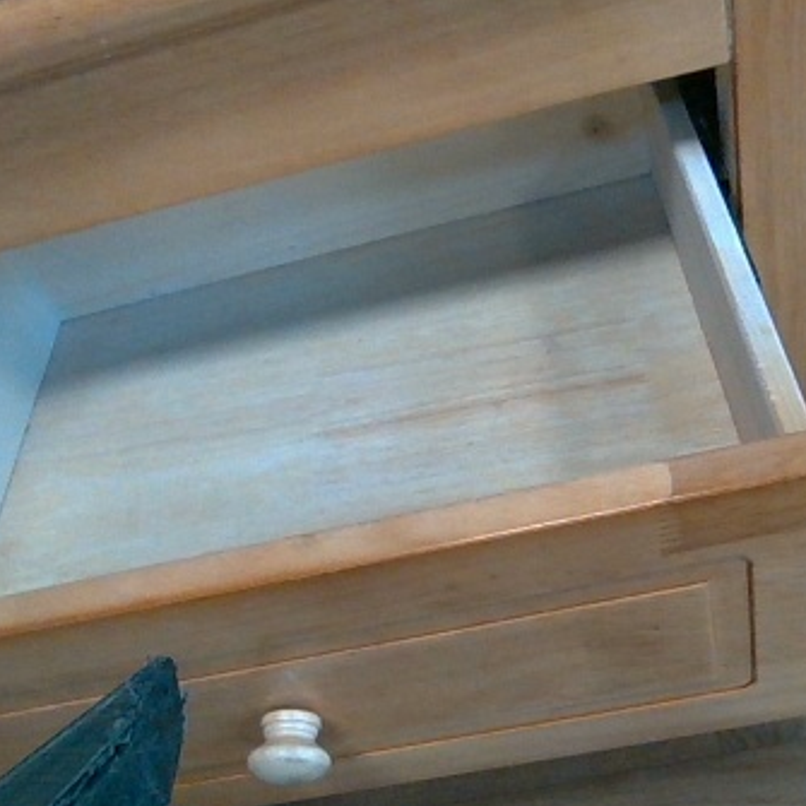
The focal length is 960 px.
What translation, sideways and vertical only, points the jaws at the pale knob, in cm? Positive means right and up.
Answer: (-6.4, -14.3)
I'd like the distance from the camera to the pale knob. Report lengths in cm.
Answer: 28.2
